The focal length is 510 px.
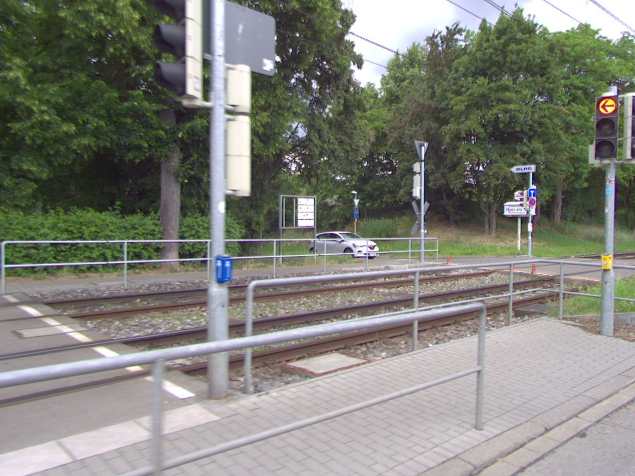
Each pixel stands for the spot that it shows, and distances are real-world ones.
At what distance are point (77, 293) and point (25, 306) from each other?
6.24ft

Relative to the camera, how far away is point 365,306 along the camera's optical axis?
9052 millimetres

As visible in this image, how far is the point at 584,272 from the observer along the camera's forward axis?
15341mm

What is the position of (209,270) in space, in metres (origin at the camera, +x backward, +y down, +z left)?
(-13.46, 0.84, 2.86)

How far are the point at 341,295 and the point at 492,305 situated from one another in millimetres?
2973

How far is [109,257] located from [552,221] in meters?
35.5

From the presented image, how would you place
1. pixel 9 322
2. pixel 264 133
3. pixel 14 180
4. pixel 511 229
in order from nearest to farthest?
pixel 9 322, pixel 14 180, pixel 264 133, pixel 511 229

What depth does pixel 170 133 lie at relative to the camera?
13.5 m

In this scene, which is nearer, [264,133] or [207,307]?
[207,307]

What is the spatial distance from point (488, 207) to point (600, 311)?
27.9m

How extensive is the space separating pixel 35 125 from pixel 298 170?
15140 millimetres

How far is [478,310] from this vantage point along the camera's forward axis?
8751 millimetres

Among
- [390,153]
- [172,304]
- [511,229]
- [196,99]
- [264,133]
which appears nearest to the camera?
[196,99]

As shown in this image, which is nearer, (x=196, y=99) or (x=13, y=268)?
(x=196, y=99)

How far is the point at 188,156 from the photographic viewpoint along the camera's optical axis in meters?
14.3

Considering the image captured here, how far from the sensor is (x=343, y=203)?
43.2 m

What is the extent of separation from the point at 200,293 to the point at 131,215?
4424mm

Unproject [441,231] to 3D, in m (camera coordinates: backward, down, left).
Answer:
(-36.30, -0.47, -8.86)

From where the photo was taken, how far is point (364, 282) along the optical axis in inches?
529

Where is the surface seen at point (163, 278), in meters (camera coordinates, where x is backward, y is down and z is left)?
(-11.67, 0.89, 3.54)

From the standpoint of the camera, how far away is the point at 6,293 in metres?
9.15

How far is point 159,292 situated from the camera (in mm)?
10194
